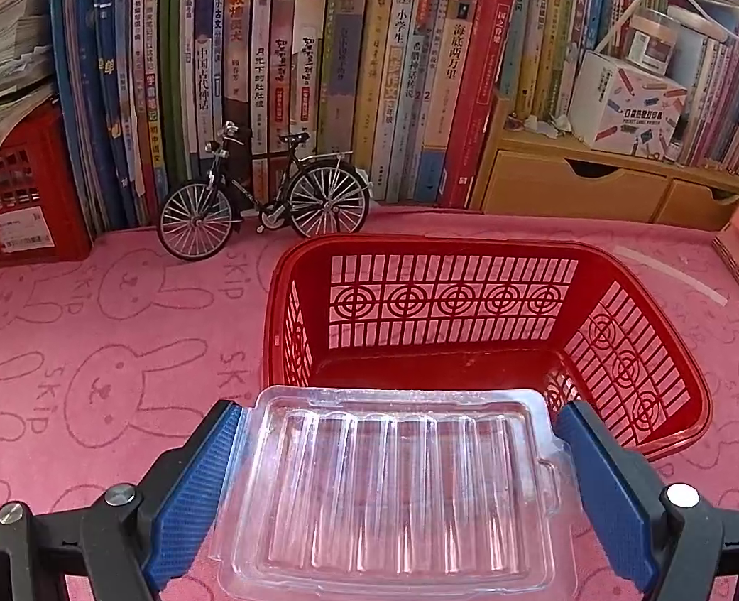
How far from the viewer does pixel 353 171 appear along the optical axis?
33.3cm

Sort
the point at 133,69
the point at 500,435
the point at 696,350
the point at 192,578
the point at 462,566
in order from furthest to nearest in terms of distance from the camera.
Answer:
the point at 696,350 → the point at 133,69 → the point at 192,578 → the point at 500,435 → the point at 462,566

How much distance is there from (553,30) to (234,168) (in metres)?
0.332

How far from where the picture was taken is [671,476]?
229mm

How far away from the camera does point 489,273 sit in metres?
0.261

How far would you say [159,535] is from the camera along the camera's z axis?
6.4 cm

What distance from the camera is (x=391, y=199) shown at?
42.9 cm

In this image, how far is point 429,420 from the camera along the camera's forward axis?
0.114m

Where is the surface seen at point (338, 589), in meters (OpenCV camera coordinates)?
(-0.008, 0.068, 0.085)

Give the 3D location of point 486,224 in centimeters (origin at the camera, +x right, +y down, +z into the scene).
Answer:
(11.3, -7.3, 40.4)

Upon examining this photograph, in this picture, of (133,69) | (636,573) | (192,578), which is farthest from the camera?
(133,69)

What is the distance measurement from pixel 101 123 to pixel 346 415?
0.308 m

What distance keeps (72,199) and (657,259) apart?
22.80 inches

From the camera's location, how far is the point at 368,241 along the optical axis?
23.6cm

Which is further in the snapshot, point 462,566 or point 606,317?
point 606,317

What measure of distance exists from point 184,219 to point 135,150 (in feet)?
0.237

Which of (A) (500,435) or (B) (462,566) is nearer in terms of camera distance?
(B) (462,566)

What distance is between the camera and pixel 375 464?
10.7 centimetres

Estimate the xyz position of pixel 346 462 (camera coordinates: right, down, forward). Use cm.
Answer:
(-0.6, 4.2, 10.8)

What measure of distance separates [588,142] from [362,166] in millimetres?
234

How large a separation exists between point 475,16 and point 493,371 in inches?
11.11

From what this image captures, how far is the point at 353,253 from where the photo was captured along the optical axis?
9.39 inches

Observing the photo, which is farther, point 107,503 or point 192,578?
point 192,578
